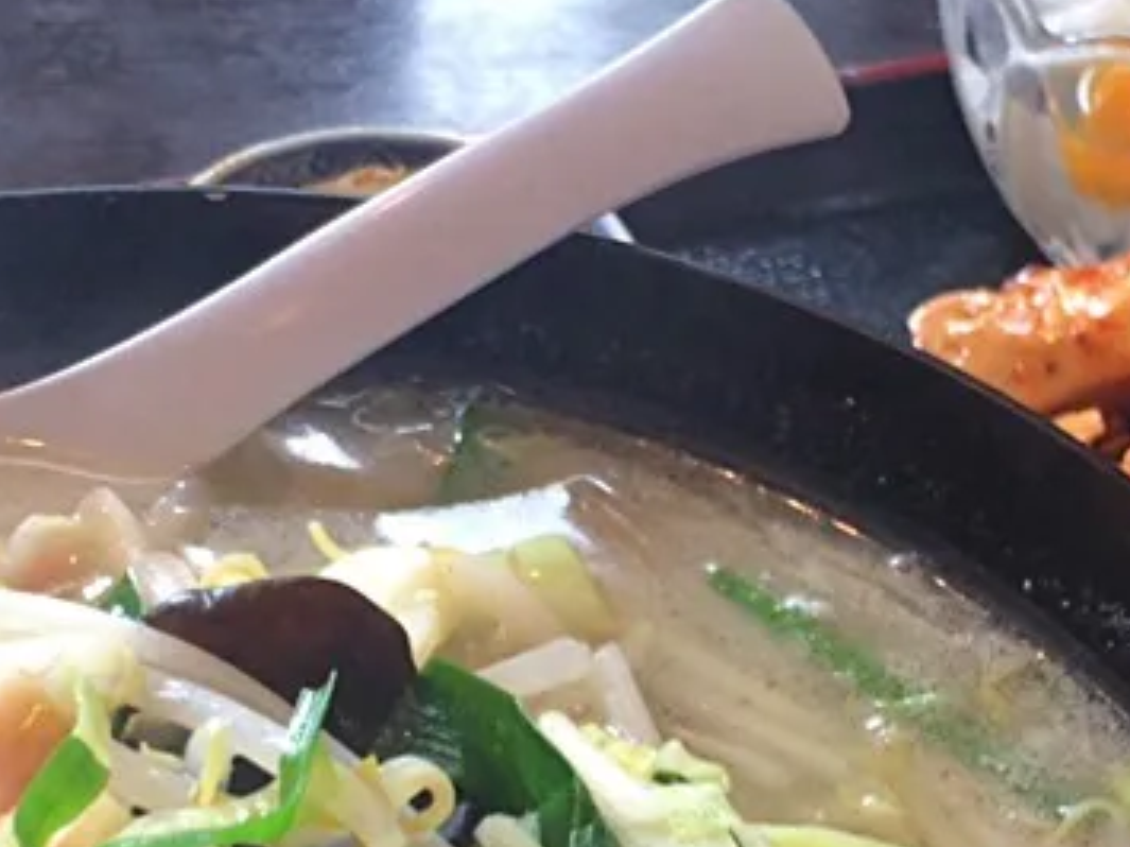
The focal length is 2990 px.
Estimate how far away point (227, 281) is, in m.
0.369
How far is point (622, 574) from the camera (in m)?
0.378
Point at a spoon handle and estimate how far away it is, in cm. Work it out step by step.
Position in the image: (437, 237)
Endpoints: (4, 434), (813, 39)
Span in the image = sqrt((813 - 4)^2 + (434 - 39)^2) = 900 px
Actual span ≈ 11.0 cm
Depth = focal length * actual span / span in the image = 2990 * 11.0 / 900 = 36.5 cm
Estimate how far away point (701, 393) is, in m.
0.376
